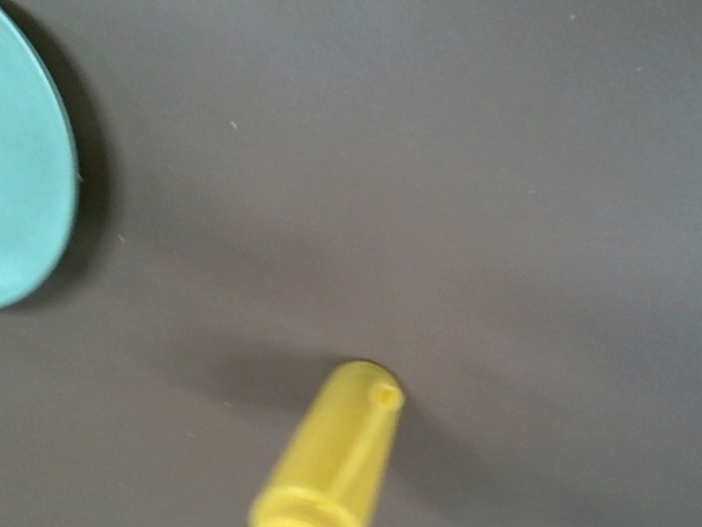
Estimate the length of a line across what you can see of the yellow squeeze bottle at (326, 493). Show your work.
True size ≈ 4.9 cm
Opposite edges: (269, 477), (373, 507)
Size in the image = √((373 - 269)² + (507 - 477)²) = 108 px
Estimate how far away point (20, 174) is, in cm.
36.0
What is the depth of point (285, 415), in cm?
39.4
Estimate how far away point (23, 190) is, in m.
0.363
